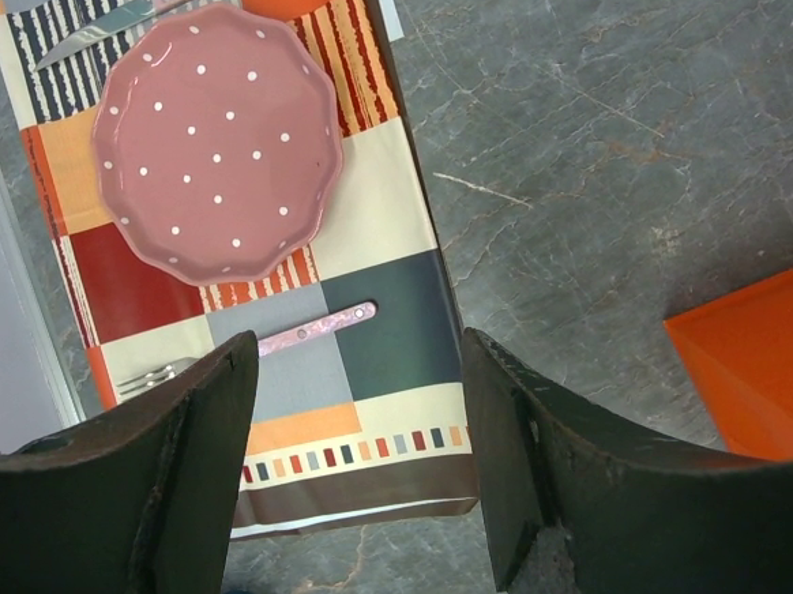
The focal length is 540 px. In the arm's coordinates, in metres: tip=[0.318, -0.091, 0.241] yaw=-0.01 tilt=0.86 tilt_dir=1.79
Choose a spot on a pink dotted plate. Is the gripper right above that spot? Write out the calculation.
Pink dotted plate: at (218, 142)
Spot straight below the gripper: (446, 283)
Error right in the image: about -0.164 m
Error up in the image: about 0.102 m
Image right, in the arm's axes = (cos(yaw), sin(yaw)) = (cos(-0.01), sin(-0.01)) = (1.000, -0.010)
Image up, in the arm's axes = (-sin(yaw), cos(yaw)) = (0.010, 1.000)
Move = error right * image right + error up * image up = -0.164 * (1.000, -0.010) + 0.102 * (0.010, 1.000) = (-0.163, 0.104) m
Target = tip + move = (0.318, -0.091) + (-0.163, 0.104) = (0.155, 0.013) m
Length of the move = sqrt((-0.163)^2 + 0.104^2) = 0.193 m
Lined up (within 0.02 m)? 0.193 >= 0.02, so no
